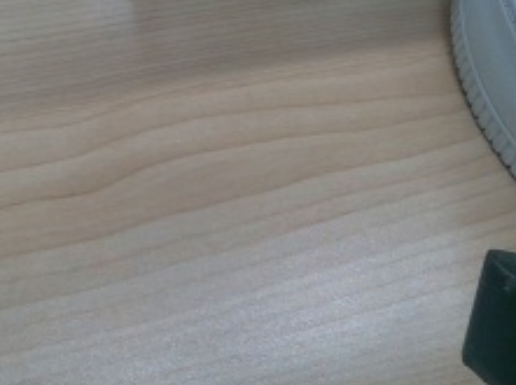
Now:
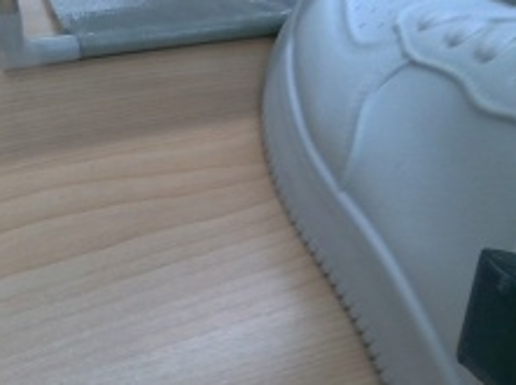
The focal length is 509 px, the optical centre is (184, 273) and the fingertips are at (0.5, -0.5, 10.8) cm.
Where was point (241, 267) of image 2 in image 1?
[448, 217]
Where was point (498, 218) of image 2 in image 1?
out of view
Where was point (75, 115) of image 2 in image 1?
[222, 35]
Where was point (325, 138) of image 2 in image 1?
out of view
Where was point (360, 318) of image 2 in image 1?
out of view
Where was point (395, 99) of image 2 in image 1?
out of view
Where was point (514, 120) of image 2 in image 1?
out of view
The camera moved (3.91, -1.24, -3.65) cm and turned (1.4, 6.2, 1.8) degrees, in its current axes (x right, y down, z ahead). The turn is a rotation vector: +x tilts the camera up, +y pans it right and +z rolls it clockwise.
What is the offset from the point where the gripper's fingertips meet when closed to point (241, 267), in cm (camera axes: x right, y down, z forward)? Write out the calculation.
In image 1: (448, 217)
Lens distortion: small
Corrected for the turn = (448, 217) rotated by (-1.4, -6.2, -1.8) degrees = (379, 225)
Parallax in x = 379 - 241 = 138 px
Pixels from centre = 379 - 184 = 195 px
Depth = (focal length · move right - pixels from centre · move ahead) / parallax = (509 · 3.91 - 195 · (-3.65)) / 138 = (1990.19 - (-711.75)) / 138 = 2701.94 / 138 = 19.6 cm
Right of the camera = (x - centre x) · depth / focal length = (241 - 184) · 19.6 / 509 = 2.2 cm
Down from the camera = (y - centre y) · depth / focal length = (267 - 273) · 19.6 / 509 = -0.2 cm
From the fingertips = (right, down, depth) - fingertips = (2.2, -0.2, 19.6) - (0.5, -0.5, 10.8) = (1.7, 0.3, 8.8) cm
Would closing now pinch that exact spot? no
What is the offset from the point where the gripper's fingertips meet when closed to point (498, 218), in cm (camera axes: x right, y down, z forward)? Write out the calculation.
In image 1: out of view, so can't triangulate
Estimated depth ≈ 13.0 cm
Right of the camera = (x - centre x) · depth / focal length = (498 - 184) · 13.0 / 509 = 8.0 cm
Down from the camera = (y - centre y) · depth / focal length = (218 - 273) · 13.0 / 509 = -1.4 cm
From the fingertips = (right, down, depth) - fingertips = (8.0, -1.4, 13.0) - (0.5, -0.5, 10.8) = (7.5, -0.9, 2.2) cm
Would closing now pinch that exact spot? no
